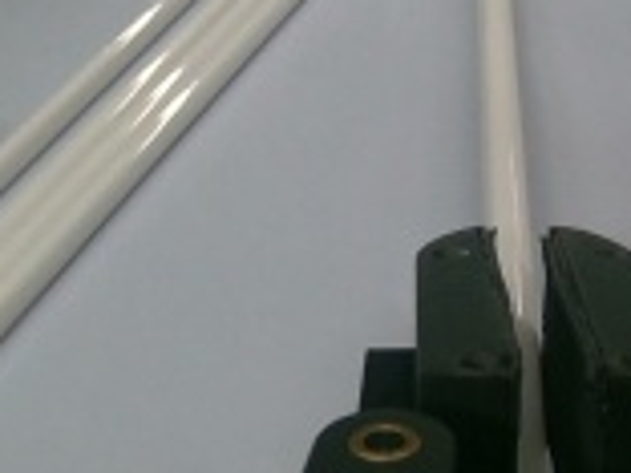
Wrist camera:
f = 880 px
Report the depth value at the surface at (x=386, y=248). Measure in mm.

136

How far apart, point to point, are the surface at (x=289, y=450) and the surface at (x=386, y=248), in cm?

3.4

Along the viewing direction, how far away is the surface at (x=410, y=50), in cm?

15.8

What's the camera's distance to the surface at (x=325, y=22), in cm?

17.0

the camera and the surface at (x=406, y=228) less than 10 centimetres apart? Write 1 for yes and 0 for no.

0

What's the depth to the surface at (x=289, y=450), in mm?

125

